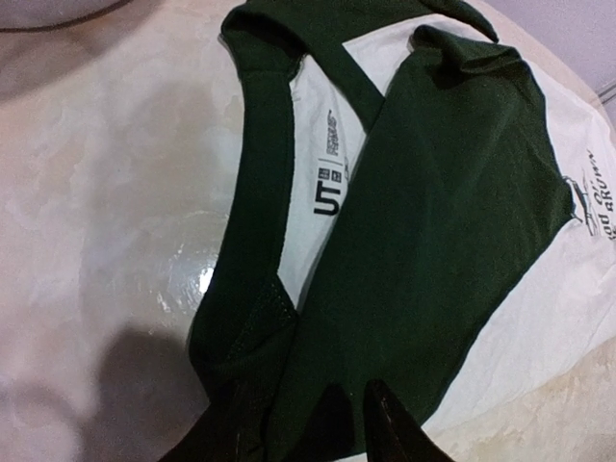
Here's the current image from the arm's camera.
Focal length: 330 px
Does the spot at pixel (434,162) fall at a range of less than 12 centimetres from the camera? No.
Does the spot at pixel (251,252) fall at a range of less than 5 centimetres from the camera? No.
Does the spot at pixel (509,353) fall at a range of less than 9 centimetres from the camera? No.
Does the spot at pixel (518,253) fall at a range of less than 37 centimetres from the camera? Yes.
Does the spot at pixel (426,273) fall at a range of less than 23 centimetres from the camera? Yes.
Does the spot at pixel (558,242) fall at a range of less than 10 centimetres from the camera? No.
